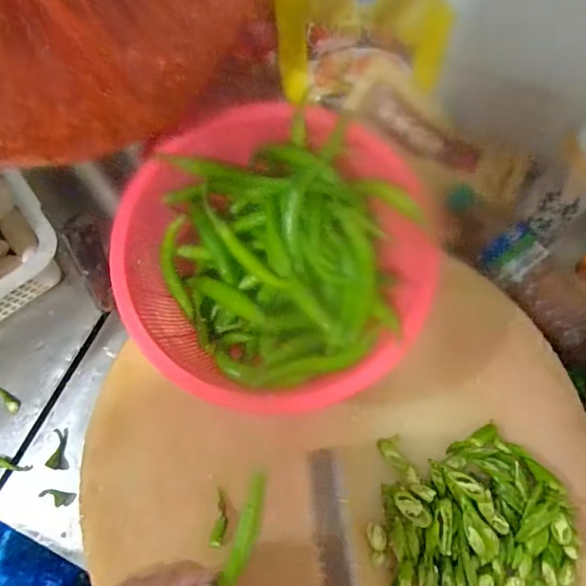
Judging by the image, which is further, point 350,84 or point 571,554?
point 350,84

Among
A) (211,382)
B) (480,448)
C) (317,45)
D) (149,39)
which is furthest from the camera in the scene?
(317,45)

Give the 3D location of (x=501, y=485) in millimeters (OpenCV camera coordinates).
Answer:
(188, 174, 458)

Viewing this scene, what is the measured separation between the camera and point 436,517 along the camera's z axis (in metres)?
0.443

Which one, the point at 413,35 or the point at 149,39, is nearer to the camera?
the point at 149,39

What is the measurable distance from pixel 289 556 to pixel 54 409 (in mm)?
287

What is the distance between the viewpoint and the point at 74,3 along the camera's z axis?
0.895 feet

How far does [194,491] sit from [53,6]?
1.288 feet

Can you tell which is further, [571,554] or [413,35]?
[413,35]

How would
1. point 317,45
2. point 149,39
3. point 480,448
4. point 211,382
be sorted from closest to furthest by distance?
point 149,39
point 211,382
point 480,448
point 317,45

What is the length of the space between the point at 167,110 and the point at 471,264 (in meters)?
0.327

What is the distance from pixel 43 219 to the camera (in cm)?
50.5

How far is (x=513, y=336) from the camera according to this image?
1.644 feet

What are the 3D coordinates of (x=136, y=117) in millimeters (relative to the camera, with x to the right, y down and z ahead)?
(-104, -117, 339)

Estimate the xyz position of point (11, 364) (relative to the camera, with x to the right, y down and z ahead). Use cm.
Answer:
(-31.9, 8.1, 57.6)

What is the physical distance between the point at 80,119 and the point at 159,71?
59mm

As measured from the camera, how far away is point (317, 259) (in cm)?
45.0

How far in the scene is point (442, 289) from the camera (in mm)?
506

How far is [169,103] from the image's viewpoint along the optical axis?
0.345m

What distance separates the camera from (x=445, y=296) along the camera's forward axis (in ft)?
1.660

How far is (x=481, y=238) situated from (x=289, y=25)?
29.4 cm

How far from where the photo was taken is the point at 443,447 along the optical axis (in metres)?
0.481

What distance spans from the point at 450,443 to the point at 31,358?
1.493 ft
